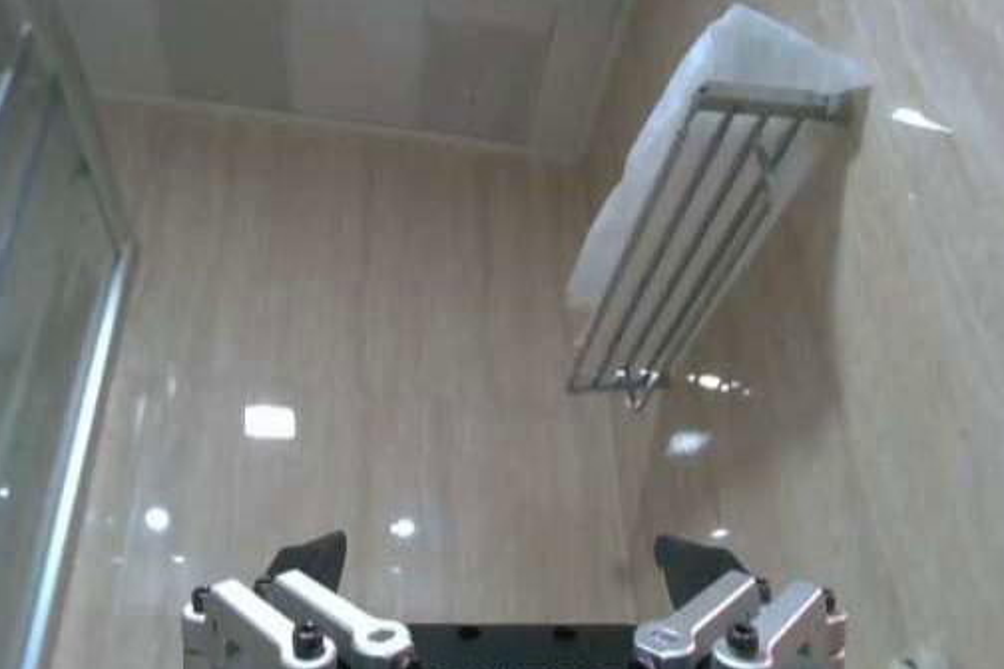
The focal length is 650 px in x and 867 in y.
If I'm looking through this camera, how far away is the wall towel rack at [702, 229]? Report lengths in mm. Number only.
930
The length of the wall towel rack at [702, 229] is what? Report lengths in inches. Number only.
22
